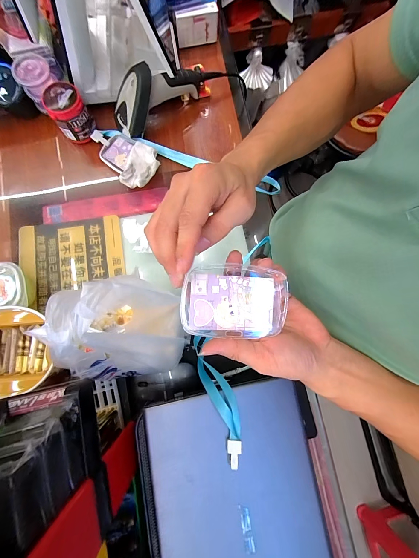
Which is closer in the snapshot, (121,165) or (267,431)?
(267,431)

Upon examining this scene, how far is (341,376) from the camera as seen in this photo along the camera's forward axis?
242 millimetres

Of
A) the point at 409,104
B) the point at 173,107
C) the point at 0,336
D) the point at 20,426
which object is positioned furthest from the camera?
the point at 173,107

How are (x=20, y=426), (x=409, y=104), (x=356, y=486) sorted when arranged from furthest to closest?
(x=356, y=486) → (x=20, y=426) → (x=409, y=104)

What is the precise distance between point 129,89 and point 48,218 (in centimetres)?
30.2

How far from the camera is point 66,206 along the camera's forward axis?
0.52 meters

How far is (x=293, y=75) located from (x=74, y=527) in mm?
1273

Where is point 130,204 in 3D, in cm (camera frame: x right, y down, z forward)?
(-17.4, -16.4, 52.7)

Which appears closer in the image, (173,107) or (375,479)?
(173,107)

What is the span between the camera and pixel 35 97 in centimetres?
43.4

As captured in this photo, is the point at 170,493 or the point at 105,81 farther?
the point at 105,81

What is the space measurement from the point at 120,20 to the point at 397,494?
196.7 cm

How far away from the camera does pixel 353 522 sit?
120.0cm

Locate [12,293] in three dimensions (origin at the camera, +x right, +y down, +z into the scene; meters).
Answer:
(-0.318, 0.023, 0.387)

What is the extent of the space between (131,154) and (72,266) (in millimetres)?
244

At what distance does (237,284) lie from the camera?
0.790 ft

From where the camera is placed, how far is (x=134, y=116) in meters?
0.44

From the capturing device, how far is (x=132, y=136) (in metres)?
0.47

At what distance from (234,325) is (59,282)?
15.77 inches

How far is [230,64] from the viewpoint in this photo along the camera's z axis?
841mm

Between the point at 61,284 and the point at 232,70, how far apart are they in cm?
92.3

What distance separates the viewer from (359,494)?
3.902 ft

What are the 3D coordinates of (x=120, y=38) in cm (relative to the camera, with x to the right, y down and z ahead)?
(-18.0, -48.6, 48.3)
